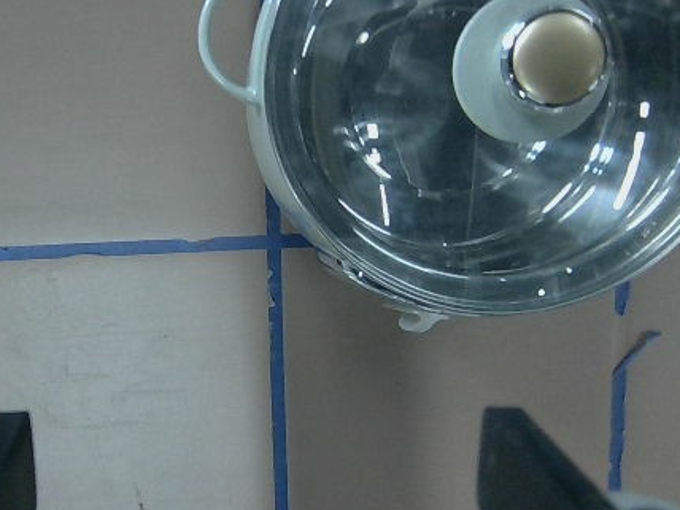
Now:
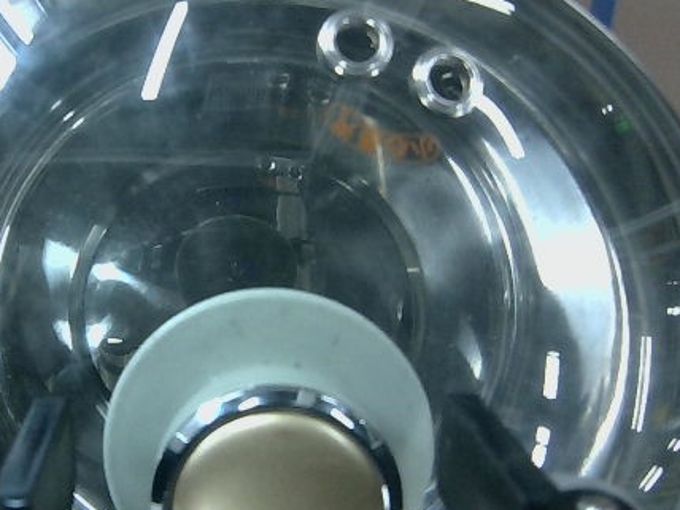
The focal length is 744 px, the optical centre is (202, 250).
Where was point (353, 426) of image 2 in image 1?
[584, 10]
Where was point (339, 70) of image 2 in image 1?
out of view
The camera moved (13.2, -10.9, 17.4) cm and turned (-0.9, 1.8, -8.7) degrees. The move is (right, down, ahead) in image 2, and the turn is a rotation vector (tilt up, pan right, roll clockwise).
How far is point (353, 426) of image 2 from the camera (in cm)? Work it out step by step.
In image 1: (584, 10)
Lens distortion: small
Without the rotation = (584, 10) rotated by (0.9, -1.8, 8.7) degrees = (589, 59)
Shift in y = 59 − 426 = -367 px
Pixels from centre = 59 − 250 = -191 px
Depth = (focal length × move down − pixels from centre × move ahead) ÷ shift = (744 × (-10.9) − (-191) × 17.4) ÷ (-367) = (-8109.6 − (-3323.4)) ÷ (-367) = -4786.2 ÷ (-367) = 13.0 cm
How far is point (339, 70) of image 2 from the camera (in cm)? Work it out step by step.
In image 1: out of view, so can't triangulate
Estimated depth ≈ 16.3 cm
